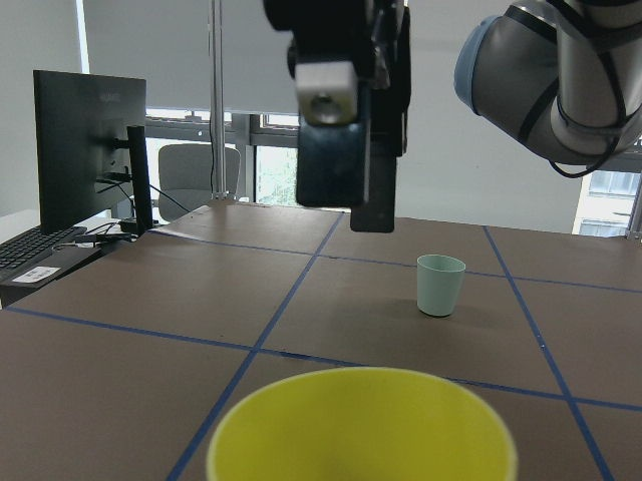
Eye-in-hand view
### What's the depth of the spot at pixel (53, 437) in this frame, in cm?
45.8

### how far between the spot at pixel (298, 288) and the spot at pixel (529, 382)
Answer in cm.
40.1

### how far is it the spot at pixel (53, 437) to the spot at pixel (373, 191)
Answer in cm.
42.8

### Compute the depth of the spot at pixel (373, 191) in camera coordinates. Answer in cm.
23.3

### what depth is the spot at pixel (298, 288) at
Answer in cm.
83.5

